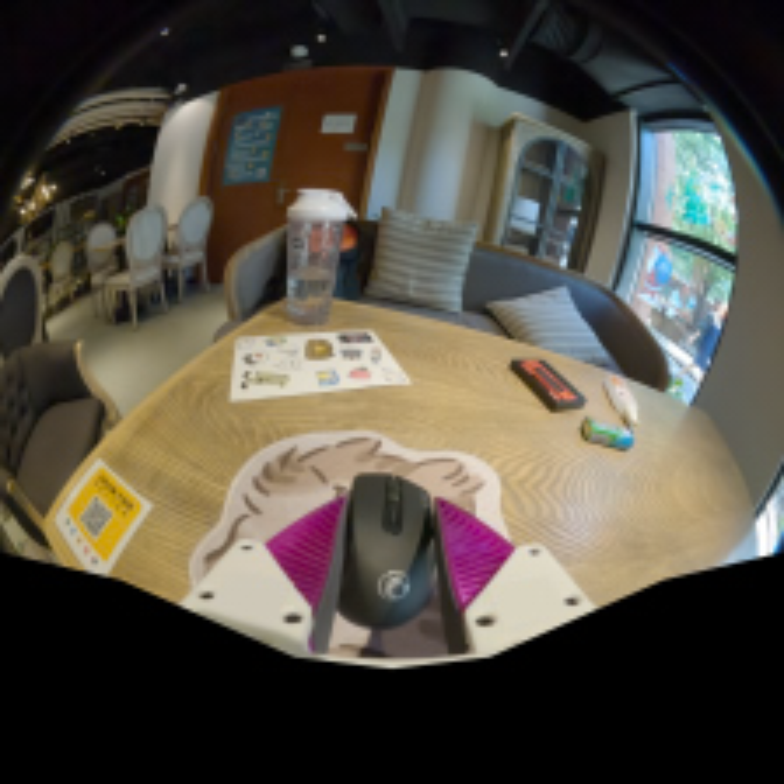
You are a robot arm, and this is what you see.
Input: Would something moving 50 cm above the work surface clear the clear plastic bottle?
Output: yes
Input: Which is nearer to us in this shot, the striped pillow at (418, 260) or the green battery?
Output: the green battery
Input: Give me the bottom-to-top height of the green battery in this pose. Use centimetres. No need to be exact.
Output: 2 cm
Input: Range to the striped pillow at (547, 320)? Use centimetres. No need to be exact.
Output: 115 cm
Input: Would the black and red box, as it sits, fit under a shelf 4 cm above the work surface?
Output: yes
